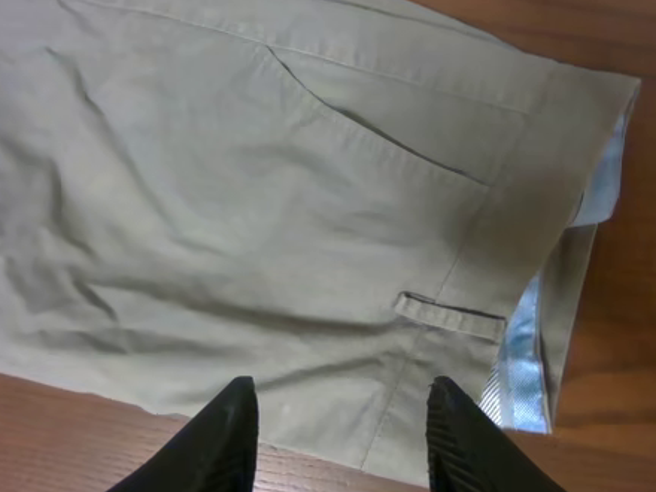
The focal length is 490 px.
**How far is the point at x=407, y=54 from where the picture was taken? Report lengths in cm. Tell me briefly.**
From the lens, the point at x=407, y=54 is about 28.0 cm away.

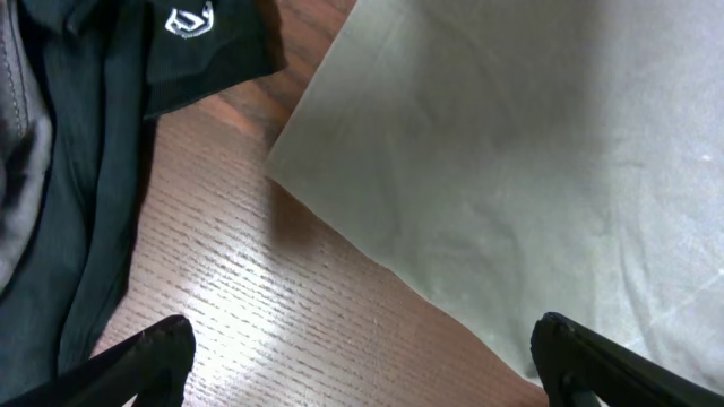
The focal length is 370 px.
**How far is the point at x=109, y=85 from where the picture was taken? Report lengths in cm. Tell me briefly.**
From the lens, the point at x=109, y=85 is about 13.1 cm away.

